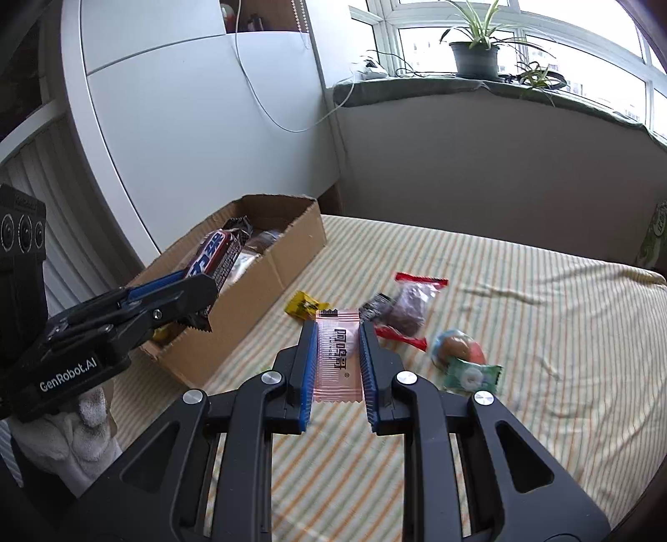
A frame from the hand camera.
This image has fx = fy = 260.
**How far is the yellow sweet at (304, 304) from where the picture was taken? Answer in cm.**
That's 26.1 cm.

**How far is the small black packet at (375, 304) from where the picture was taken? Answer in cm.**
That's 24.4 cm.

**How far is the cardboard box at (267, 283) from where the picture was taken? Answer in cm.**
That's 25.7 cm.

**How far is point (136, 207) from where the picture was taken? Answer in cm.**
That's 32.6 cm.

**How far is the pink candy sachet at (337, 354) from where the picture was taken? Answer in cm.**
That's 11.5 cm.

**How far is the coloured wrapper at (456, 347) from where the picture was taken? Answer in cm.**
That's 18.2 cm.

